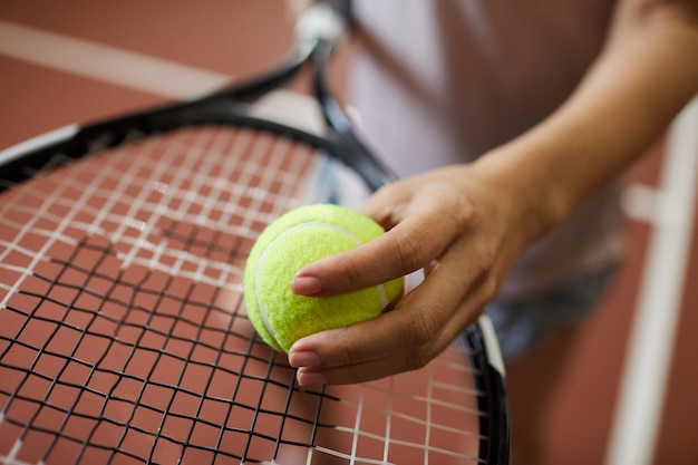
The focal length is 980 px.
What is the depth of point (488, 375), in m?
0.45
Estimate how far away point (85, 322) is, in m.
0.44
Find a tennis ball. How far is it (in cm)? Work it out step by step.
Pixel: (296, 254)
Endpoints: (257, 331), (365, 216)
Apparent span = √((365 - 257)² + (331 - 216)²) = 158 px
True span ≈ 6.6 cm
Distance = focal length · true span / apparent span = 980 · 6.6 / 158 = 40.9 cm
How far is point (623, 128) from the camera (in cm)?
47.3
